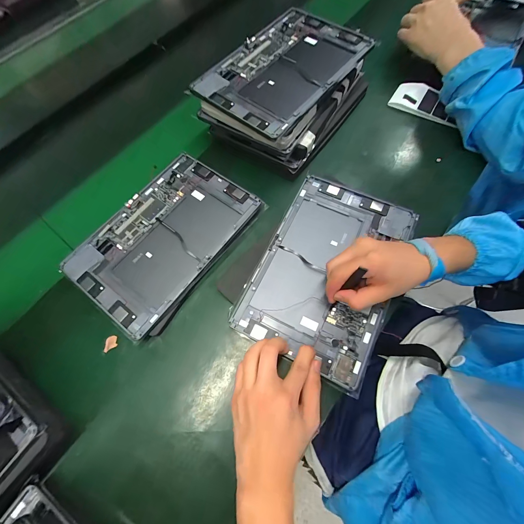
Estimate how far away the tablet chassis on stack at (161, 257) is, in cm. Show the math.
Edges: (227, 178), (101, 310)
Actual size ≈ 26.8 cm
Apparent size = √((227 − 101)² + (310 − 178)²) = 182 px
Focal length ≈ 260 px
Depth = focal length × actual size ÷ apparent size = 260 × 26.8 ÷ 182 = 38.3 cm
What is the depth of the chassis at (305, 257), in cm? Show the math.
Edges: (351, 189), (289, 358)
Actual size ≈ 24.2 cm
Apparent size = √((351 − 289)² + (358 − 189)²) = 180 px
Depth = focal length × actual size ÷ apparent size = 260 × 24.2 ÷ 180 = 35.0 cm
